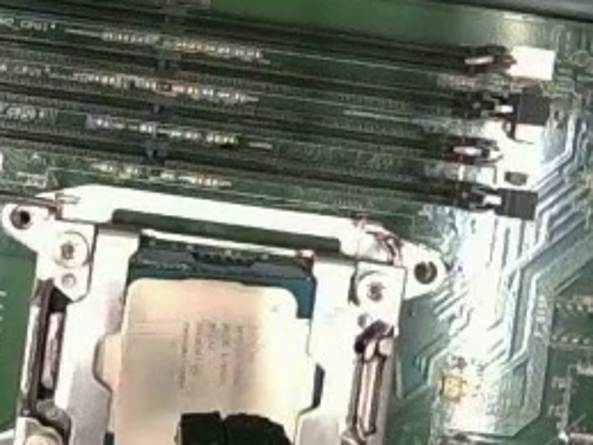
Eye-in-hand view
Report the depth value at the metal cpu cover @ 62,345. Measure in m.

0.204

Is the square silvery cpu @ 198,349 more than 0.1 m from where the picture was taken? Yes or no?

Yes

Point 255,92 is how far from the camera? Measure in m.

0.209

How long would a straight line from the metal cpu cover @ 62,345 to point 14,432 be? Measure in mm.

23

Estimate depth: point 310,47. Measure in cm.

20.9

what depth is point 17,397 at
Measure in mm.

207

